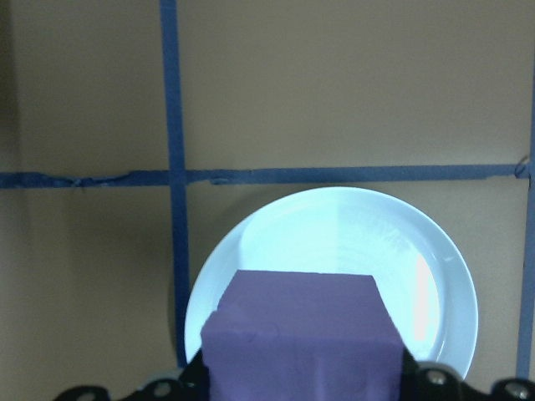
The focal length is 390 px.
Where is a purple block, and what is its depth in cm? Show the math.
Location: (287, 336)
Edges: (201, 335), (399, 335)
Span in the image = 399 − 201 = 198 px
Actual span ≈ 6.2 cm
Distance = focal length × actual span ÷ span in the image = 390 × 6.2 ÷ 198 = 12.2 cm
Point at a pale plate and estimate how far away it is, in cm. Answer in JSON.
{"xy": [346, 230], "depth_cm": 25.2}
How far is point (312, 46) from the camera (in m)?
0.243
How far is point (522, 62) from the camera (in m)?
0.252
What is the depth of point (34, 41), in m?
0.232
